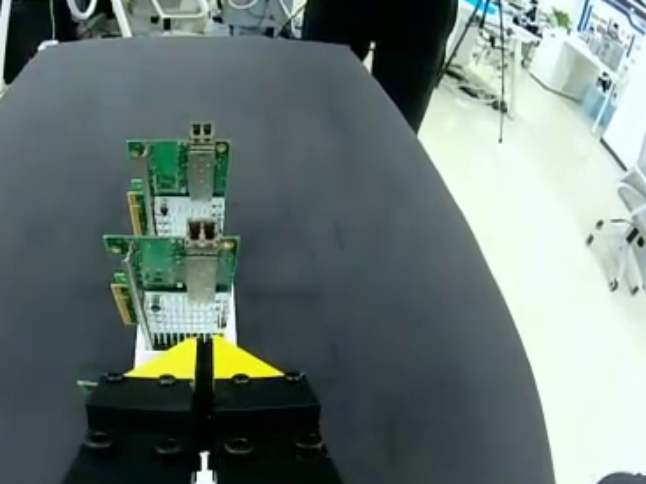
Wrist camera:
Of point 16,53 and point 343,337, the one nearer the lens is point 343,337.
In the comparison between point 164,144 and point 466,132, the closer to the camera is point 164,144.
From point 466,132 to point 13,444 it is 256.9 centimeters.
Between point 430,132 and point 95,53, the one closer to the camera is point 95,53.
